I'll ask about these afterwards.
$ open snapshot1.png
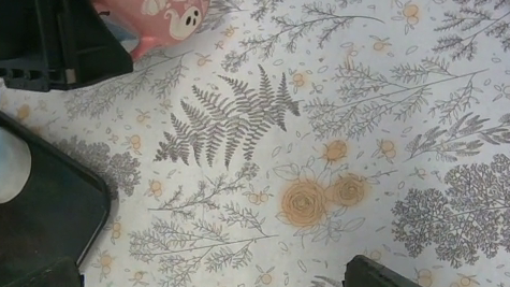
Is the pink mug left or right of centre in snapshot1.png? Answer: Left
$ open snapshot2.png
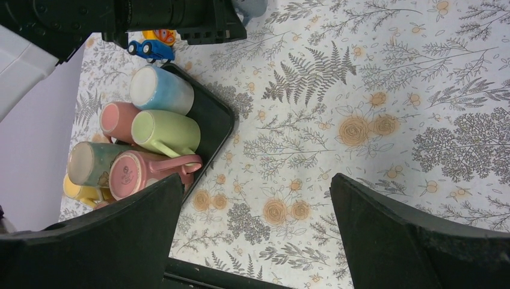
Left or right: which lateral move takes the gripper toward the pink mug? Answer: Left
